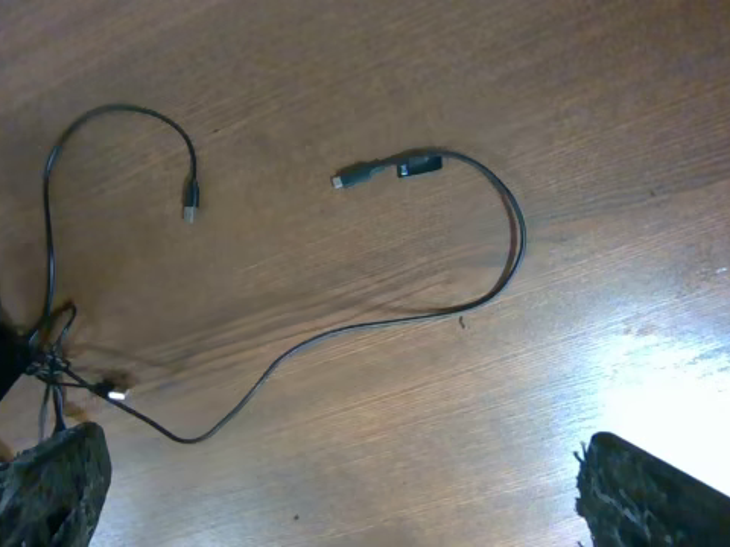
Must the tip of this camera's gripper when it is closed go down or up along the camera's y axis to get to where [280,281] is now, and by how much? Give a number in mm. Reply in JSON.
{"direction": "up", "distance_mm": 28}

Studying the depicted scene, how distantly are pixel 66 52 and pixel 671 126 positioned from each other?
48.4 cm

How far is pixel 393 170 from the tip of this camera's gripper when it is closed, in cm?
31.7

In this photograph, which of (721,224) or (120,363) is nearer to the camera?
(721,224)

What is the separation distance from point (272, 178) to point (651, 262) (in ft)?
0.988

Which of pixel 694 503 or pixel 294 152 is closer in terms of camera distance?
pixel 694 503

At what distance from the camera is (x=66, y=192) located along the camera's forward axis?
0.415m

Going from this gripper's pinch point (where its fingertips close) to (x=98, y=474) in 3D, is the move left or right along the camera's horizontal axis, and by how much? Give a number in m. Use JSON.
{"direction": "left", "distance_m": 0.047}

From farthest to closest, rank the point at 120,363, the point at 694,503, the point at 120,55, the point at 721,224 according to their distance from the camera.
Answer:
the point at 120,363 → the point at 120,55 → the point at 721,224 → the point at 694,503

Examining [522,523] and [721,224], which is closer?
[721,224]

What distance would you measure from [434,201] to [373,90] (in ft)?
0.323

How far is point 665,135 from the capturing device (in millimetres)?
369

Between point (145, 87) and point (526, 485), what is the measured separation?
17.90 inches

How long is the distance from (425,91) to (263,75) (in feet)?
0.421

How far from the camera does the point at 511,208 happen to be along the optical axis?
1.263 ft

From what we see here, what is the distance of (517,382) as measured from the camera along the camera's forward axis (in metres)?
0.400

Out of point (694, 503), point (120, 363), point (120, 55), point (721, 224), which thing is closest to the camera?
point (694, 503)

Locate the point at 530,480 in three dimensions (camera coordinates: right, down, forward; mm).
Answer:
(135, 170, 408)

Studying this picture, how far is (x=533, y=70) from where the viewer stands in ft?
1.221

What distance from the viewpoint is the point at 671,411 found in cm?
39.2

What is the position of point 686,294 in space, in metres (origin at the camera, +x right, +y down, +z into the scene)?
(0.245, 0.016, 0.381)

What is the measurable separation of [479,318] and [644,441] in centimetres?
16.3

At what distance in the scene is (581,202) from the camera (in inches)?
14.95

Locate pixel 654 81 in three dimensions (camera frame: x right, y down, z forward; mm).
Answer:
(213, -141, 365)

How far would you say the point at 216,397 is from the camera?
1.390 ft

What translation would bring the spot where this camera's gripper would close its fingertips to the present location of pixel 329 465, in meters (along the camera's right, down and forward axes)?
(-0.028, 0.130, 0.327)

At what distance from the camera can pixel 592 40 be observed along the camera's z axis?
0.366 meters
